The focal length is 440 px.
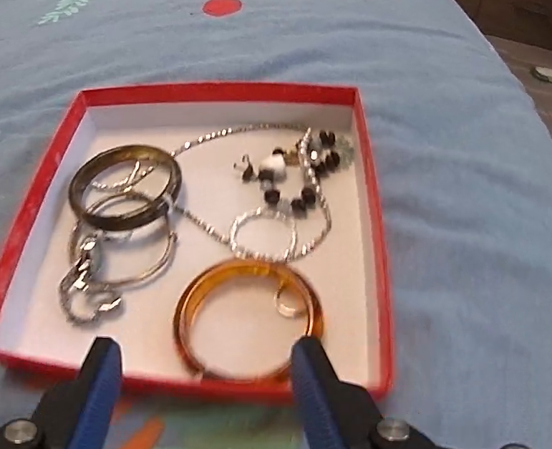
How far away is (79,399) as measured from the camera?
0.263ft

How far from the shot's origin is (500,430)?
19.0cm

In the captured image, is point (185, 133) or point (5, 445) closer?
point (5, 445)

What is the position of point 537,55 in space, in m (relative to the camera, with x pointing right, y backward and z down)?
(1.061, -1.427, -0.655)

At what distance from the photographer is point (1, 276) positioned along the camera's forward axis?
0.676 feet

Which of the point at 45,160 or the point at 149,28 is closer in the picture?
the point at 45,160

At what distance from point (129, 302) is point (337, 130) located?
0.604 ft

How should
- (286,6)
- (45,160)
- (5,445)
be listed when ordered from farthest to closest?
(286,6) → (45,160) → (5,445)

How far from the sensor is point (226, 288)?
0.782 feet

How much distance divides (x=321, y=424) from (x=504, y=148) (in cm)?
31.9

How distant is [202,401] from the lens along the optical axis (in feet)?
0.66

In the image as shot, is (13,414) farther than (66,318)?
No

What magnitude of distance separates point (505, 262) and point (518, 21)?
1.62 meters

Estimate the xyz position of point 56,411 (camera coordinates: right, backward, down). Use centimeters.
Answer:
(-4.4, -7.6, 3.9)

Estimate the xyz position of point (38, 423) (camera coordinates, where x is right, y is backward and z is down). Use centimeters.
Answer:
(-4.5, -7.0, 3.9)

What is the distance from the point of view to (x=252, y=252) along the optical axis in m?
0.25

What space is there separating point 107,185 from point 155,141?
0.05m

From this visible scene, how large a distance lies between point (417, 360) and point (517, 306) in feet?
0.26

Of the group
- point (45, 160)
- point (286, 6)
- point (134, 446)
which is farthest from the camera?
point (286, 6)

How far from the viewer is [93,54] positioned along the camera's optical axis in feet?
1.25

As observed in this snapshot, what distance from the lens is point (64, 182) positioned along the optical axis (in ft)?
0.90

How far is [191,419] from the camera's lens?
19.4 cm

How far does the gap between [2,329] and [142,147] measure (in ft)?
0.50
